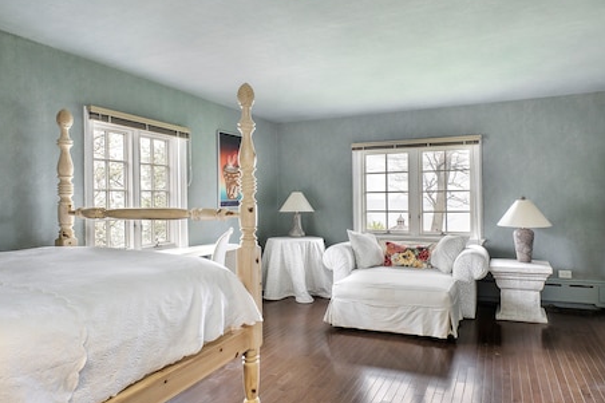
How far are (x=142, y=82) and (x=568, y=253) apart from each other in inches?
184

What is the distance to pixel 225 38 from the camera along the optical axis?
296 centimetres

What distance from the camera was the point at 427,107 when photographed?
16.7 ft

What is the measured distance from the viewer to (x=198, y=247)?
14.4 ft

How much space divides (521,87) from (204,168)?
3.40 meters

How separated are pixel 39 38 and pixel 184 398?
2.58 m

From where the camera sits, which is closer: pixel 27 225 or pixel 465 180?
pixel 27 225

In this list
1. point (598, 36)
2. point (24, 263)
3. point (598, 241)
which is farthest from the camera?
point (598, 241)

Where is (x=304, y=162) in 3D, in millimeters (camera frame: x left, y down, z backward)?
(-41, -535, -5909)

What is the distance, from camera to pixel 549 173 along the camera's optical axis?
180 inches

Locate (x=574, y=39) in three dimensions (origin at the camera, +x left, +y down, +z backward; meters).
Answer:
(-1.92, -1.14, -2.89)

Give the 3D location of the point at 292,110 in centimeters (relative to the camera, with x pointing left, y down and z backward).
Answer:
(11, -111, -524)

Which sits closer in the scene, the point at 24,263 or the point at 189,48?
the point at 24,263

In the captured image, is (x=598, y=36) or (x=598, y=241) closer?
(x=598, y=36)

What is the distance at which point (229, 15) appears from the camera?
8.51 ft

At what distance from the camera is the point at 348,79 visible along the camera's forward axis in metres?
3.93

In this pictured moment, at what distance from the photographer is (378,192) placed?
547 cm

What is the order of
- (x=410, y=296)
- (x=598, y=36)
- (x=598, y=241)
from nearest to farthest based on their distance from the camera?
(x=598, y=36) < (x=410, y=296) < (x=598, y=241)

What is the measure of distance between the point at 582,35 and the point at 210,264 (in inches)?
113

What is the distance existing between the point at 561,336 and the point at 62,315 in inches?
149

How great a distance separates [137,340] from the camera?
5.48 ft

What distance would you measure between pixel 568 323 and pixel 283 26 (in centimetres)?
372

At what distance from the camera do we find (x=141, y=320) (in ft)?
5.59
